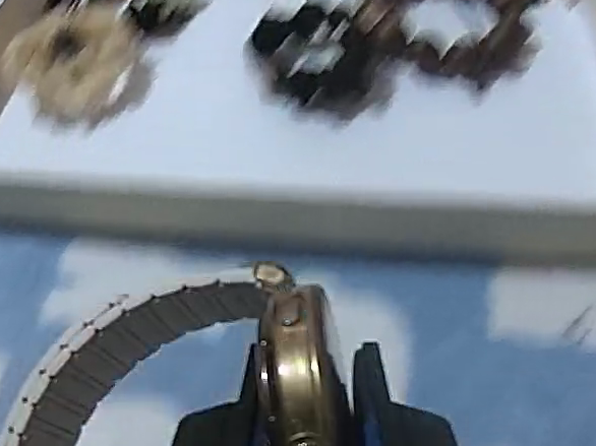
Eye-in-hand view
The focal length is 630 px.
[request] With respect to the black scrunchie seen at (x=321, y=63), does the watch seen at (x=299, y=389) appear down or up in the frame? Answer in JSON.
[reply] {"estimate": "down"}
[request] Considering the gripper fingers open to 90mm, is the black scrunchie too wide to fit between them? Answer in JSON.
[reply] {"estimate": false}
